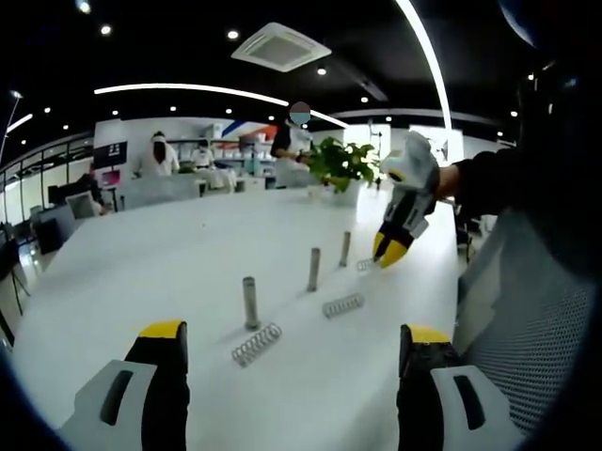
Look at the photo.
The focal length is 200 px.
(1) please estimate depth for the surface at x=427, y=116
(Unit: centimeters)
Solution: Its depth is about 340.0 cm.
(2) How much further from the lens than the surface at x=387, y=369 is the surface at x=419, y=111 (centimeters)?
Solution: Estimated 325.4 cm.
(3) Which is farther out, the surface at x=267, y=73 or the surface at x=245, y=392?
Solution: My answer is the surface at x=267, y=73.
(4) Which of these two is further from the camera: the surface at x=407, y=336, the surface at x=297, y=319?
Solution: the surface at x=297, y=319
(5) What's the 3D distance the surface at x=427, y=116 to the surface at x=387, y=369 (centimeters)?
Solution: About 523.7 cm.
(6) How far is the surface at x=245, y=392 away from the surface at x=267, y=73 (centimeters)?
Solution: Approximately 419.0 cm.
